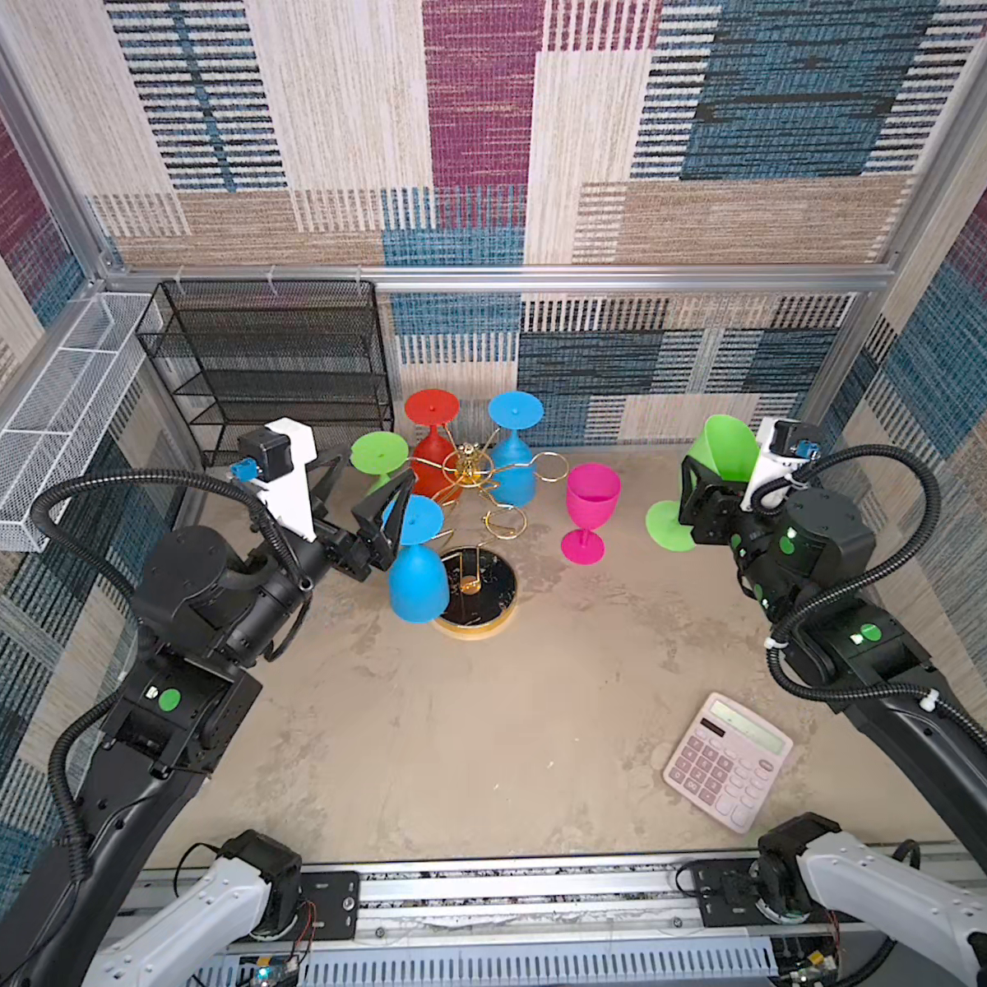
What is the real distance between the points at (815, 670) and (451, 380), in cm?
80.4
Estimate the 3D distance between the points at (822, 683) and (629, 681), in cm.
44.6
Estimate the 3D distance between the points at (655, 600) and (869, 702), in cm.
53.2
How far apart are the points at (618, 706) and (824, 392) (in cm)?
70.4
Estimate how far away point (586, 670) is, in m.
0.94
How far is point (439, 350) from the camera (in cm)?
109.5
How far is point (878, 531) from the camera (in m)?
1.03
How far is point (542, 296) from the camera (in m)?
1.01
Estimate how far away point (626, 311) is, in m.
1.05
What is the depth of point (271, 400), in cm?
117.1
